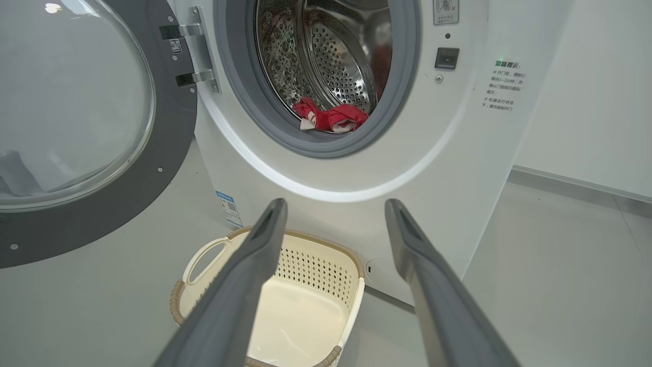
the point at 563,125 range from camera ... 26.4 inches
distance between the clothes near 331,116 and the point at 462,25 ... 9.6 inches
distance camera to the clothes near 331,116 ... 17.6 inches
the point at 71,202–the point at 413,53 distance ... 18.5 inches
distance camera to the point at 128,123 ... 13.8 inches
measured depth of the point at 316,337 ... 17.5 inches
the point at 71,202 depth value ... 12.8 inches
